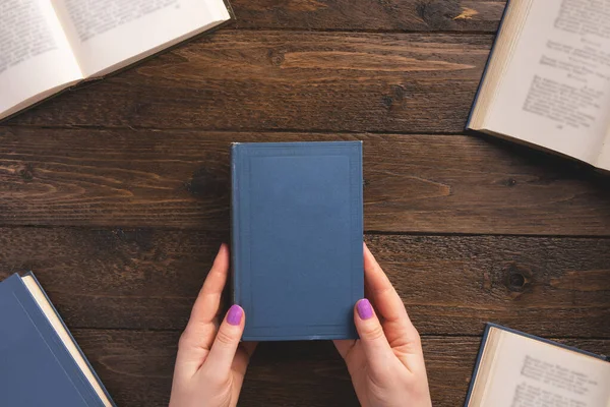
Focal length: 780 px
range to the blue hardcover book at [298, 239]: 27.0in.
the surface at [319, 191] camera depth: 26.9in.
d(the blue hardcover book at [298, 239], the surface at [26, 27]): 12.6in.
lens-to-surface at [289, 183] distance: 26.9in.
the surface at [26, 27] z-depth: 28.3in.
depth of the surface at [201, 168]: 29.5in.
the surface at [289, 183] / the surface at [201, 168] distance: 4.3in.
